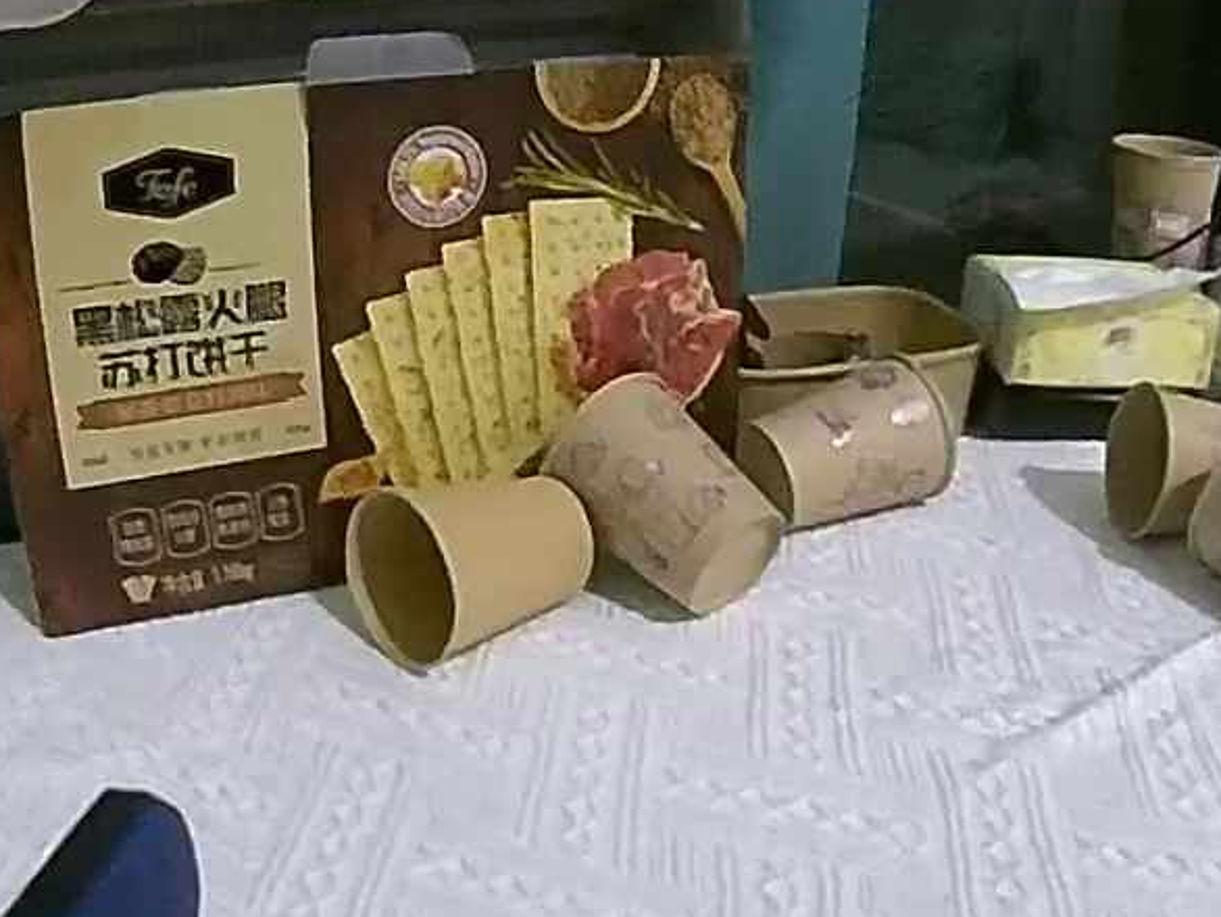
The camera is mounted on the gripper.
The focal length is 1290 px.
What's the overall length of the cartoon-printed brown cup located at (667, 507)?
Approx. 10.1 centimetres
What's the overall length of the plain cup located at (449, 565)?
Approx. 9.9 centimetres
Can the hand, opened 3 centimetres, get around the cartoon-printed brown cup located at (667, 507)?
Nope
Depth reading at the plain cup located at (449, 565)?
Approx. 45.5 centimetres
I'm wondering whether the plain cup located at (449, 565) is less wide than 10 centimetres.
Yep
